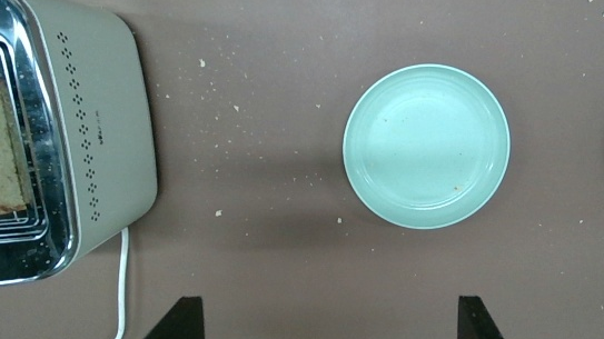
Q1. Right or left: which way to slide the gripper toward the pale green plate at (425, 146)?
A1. right

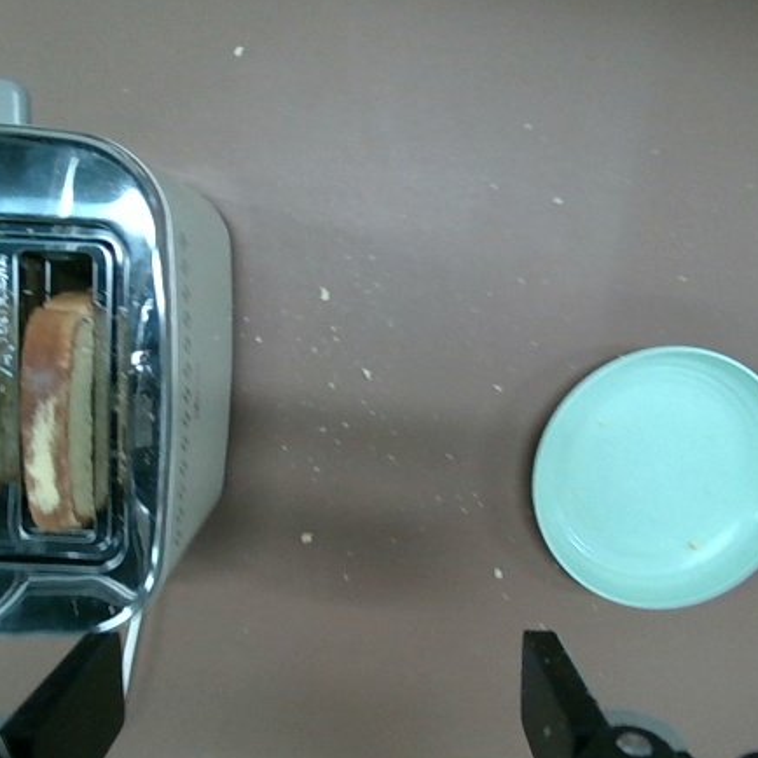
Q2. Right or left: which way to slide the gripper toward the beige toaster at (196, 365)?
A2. left

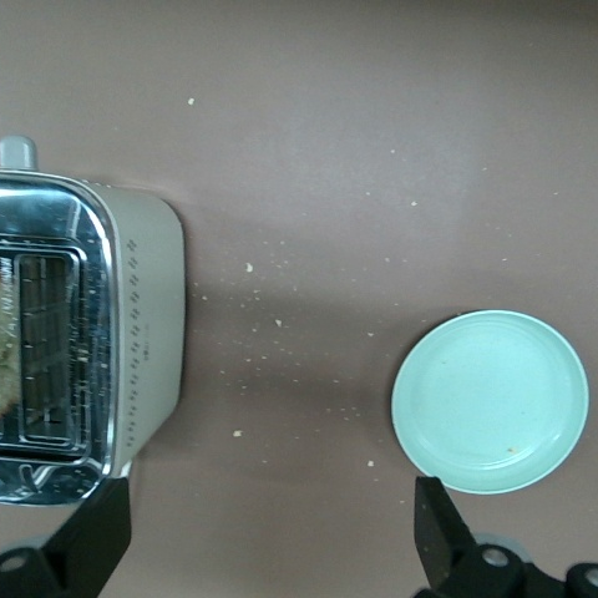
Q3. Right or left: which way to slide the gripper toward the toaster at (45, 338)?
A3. left

